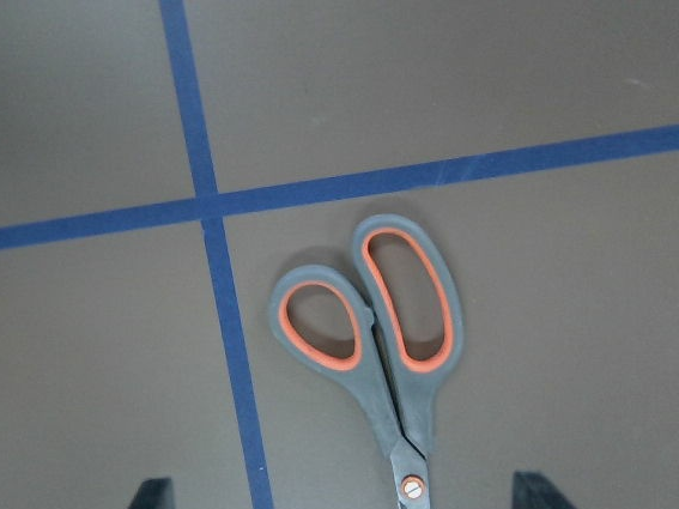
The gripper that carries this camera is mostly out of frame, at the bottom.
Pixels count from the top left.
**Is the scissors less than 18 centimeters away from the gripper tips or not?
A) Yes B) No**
A) Yes

